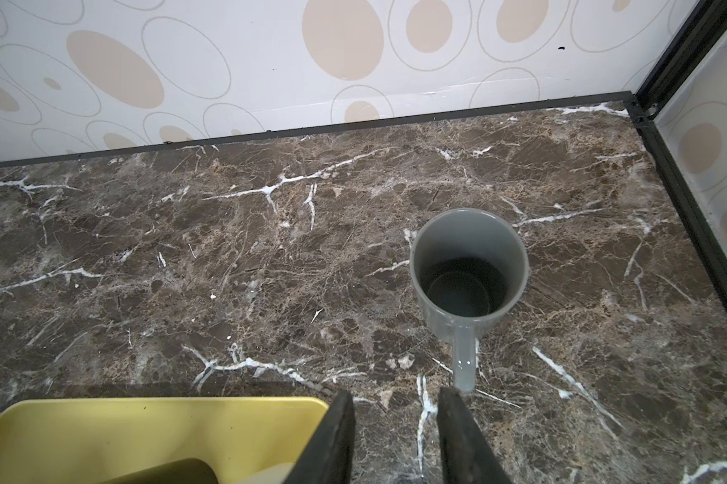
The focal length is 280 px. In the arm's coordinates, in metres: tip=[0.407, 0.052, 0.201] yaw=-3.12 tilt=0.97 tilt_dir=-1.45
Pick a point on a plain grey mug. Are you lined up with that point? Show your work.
Plain grey mug: at (469, 262)
Where the gripper would land, going straight down: (421, 403)
Offset right in the picture ≈ 0.054 m
Offset up in the picture ≈ 0.115 m
Picture right, in the arm's axes = (cos(yaw), sin(yaw)) = (cos(-3.12), sin(-3.12)) = (-1.000, -0.022)
Picture up, in the arm's axes = (-sin(yaw), cos(yaw)) = (0.022, -1.000)
Move = offset right × picture right + offset up × picture up = 0.054 × (-1.000, -0.022) + 0.115 × (0.022, -1.000) = (-0.051, -0.116) m
Target = tip + move = (0.407, 0.052) + (-0.051, -0.116) = (0.356, -0.064) m
Distance to move = √((-0.051)² + (-0.116)²) = 0.127 m
Lined up (within 0.02 m)? 0.127 ≥ 0.02, so no
